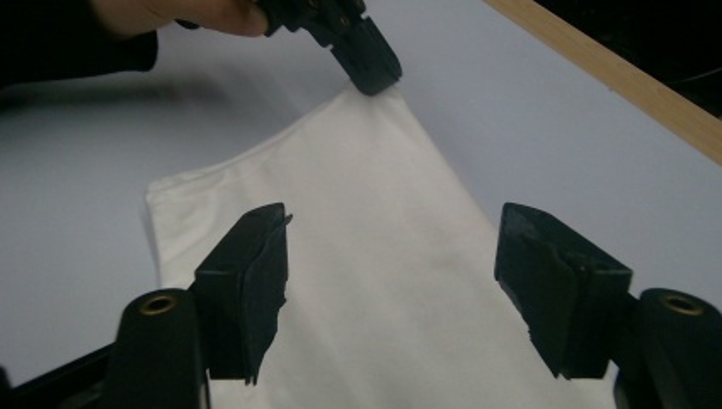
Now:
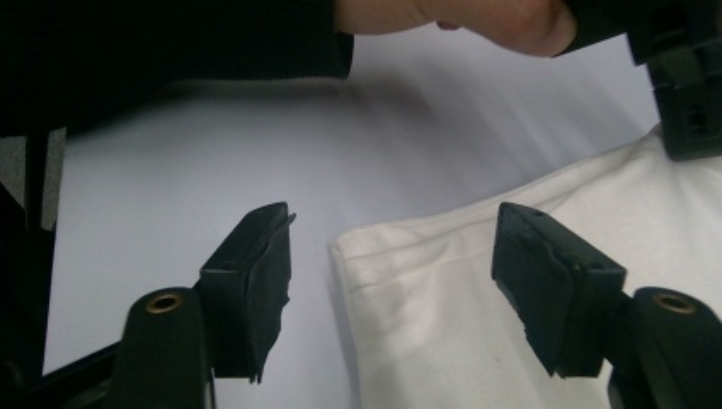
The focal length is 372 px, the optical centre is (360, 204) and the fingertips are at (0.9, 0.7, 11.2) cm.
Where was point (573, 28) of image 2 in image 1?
[264, 15]
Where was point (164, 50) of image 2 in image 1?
out of view
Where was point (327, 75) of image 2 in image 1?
[132, 69]
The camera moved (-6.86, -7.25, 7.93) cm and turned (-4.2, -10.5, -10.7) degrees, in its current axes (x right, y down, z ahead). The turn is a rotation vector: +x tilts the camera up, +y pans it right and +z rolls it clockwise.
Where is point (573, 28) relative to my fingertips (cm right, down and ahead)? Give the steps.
Same point in image 1: (264, 15)
Lens distortion: small
Corrected for the turn = (264, 15) rotated by (4.2, 10.5, 10.7) degrees = (371, -25)
Shift in x = 371 - 573 = -202 px
Pixels from centre = 371 - 360 = 11 px
Depth = (focal length × move right - pixels from centre × move ahead) / shift = (372 × (-6.86) - 11 × 7.93) / (-202) = (-2551.92 - 87.23) / (-202) = -2639.15 / (-202) = 13.1 cm
Right of the camera = (x - centre x) × depth / focal length = (573 - 360) × 13.1 / 372 = 7.5 cm
Down from the camera = (y - centre y) × depth / focal length = (28 - 204) × 13.1 / 372 = -6.2 cm
From the fingertips = (right, down, depth) - fingertips = (7.5, -6.2, 13.1) - (0.9, 0.7, 11.2) = (6.6, -6.9, 1.9) cm
Would closing now pinch that exact spot? no
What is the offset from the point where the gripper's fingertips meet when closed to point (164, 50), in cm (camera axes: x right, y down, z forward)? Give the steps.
Same point in image 1: out of view, so can't triangulate
Depth by eye ≈ 16.0 cm
Right of the camera = (x - centre x) × depth / focal length = (164 - 360) × 16.0 / 372 = -8.4 cm
Down from the camera = (y - centre y) × depth / focal length = (50 - 204) × 16.0 / 372 = -6.6 cm
From the fingertips = (right, down, depth) - fingertips = (-8.4, -6.6, 16.0) - (0.9, 0.7, 11.2) = (-9.3, -7.3, 4.8) cm
Would closing now pinch that exact spot? no
